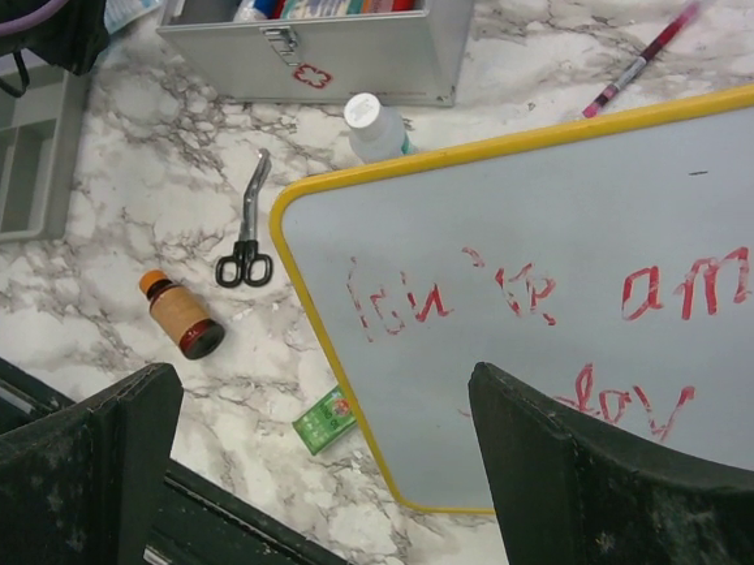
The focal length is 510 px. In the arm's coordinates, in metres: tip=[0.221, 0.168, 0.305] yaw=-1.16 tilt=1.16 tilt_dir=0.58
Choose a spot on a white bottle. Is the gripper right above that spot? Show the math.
White bottle: at (379, 138)
Spot straight below the gripper: (434, 407)
Offset right in the picture ≈ -0.037 m
Offset up in the picture ≈ 0.209 m
Picture right, in the arm's axes = (cos(yaw), sin(yaw)) = (cos(-1.16), sin(-1.16)) = (0.399, -0.917)
Picture up, in the arm's axes = (-sin(yaw), cos(yaw)) = (0.917, 0.399)
Move = offset right × picture right + offset up × picture up = -0.037 × (0.399, -0.917) + 0.209 × (0.917, 0.399) = (0.177, 0.117) m
Target = tip + move = (0.221, 0.168) + (0.177, 0.117) = (0.398, 0.285) m
Distance to move = √(0.177² + 0.117²) = 0.212 m
Lined up (within 0.02 m)? 0.212 ≥ 0.02, so no
